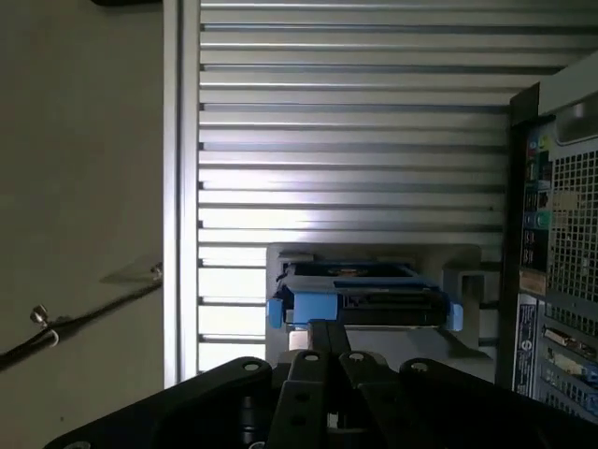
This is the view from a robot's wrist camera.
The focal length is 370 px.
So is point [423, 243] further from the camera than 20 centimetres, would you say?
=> yes
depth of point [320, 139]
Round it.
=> Close to 37 centimetres.
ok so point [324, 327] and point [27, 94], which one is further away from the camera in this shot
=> Point [27, 94] is the more distant one.
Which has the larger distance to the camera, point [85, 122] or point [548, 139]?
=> That would be point [85, 122].
